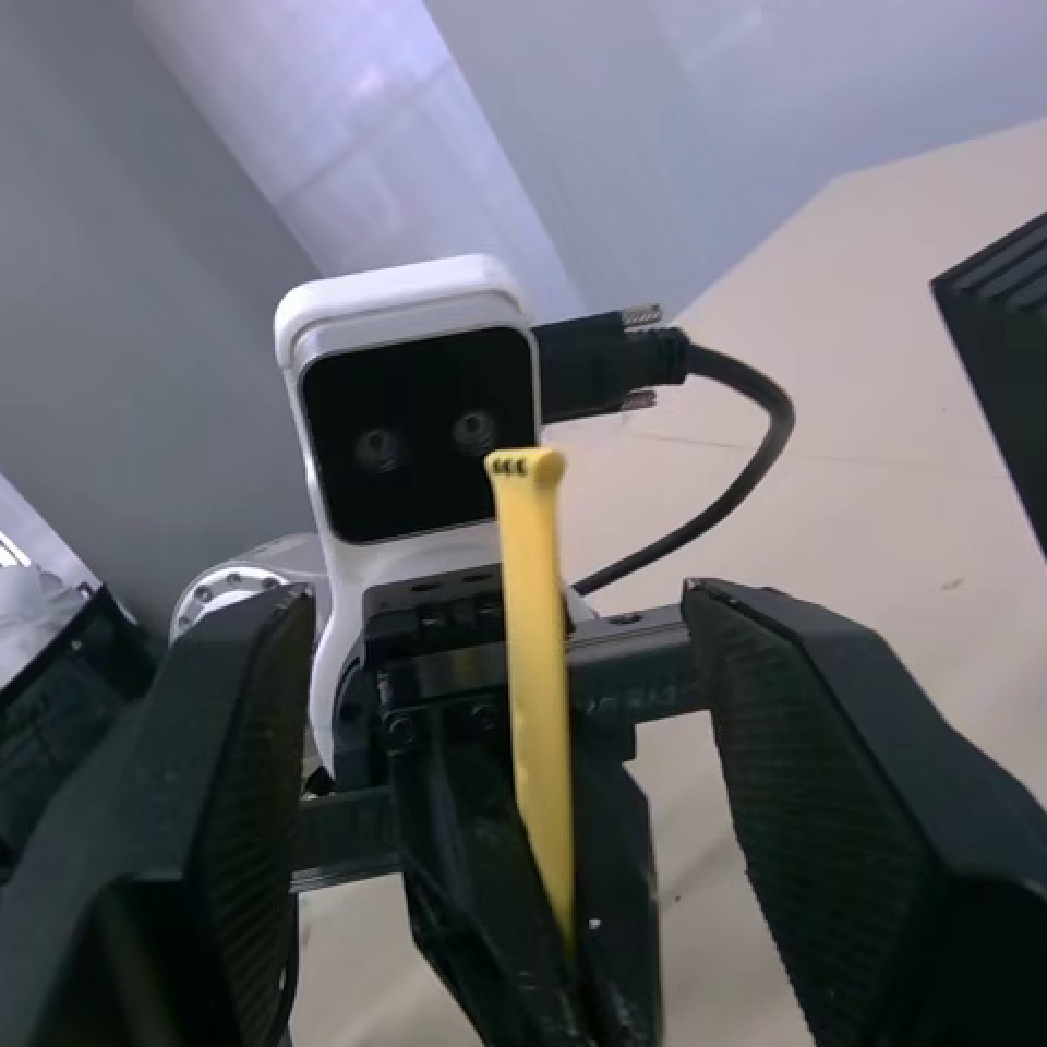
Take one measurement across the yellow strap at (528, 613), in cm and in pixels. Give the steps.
True size ~ 5.1 cm
Endpoints: (525, 450), (535, 860)
Size in the image = sqrt((535 - 525)**2 + (860 - 450)**2) = 410 px
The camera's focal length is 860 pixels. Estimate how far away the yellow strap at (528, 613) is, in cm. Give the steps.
Distance from the camera = focal length * true size / size in the image = 860 * 5.1 / 410 = 10.7 cm
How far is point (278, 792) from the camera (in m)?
0.076
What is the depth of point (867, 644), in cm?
7.5
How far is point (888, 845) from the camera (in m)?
0.062
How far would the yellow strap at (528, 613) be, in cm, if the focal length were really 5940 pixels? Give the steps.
Distance from the camera = focal length * true size / size in the image = 5940 * 5.1 / 410 = 73.9 cm
